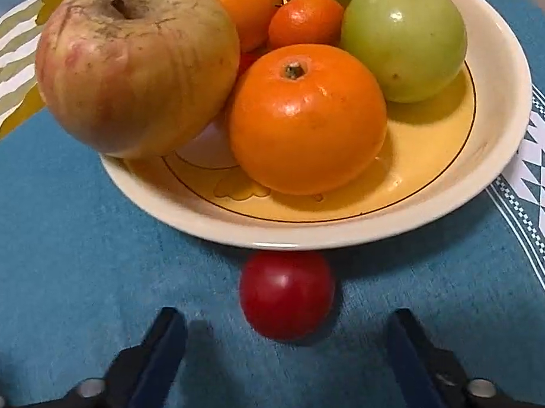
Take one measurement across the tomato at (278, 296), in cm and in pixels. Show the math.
True size ≈ 3.1 cm
Edge pixels: (239, 296), (336, 297)
Apparent size = sqrt((336 - 239)^2 + (297 - 296)^2) = 97 px
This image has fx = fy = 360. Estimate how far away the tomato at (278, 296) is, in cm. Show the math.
Depth = focal length * true size / apparent size = 360 * 3.1 / 97 = 11.5 cm
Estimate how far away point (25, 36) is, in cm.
68.0
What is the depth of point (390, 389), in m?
0.112
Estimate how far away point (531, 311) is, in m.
0.113
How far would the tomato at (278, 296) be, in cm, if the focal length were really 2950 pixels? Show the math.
Depth = focal length * true size / apparent size = 2950 * 3.1 / 97 = 94.3 cm
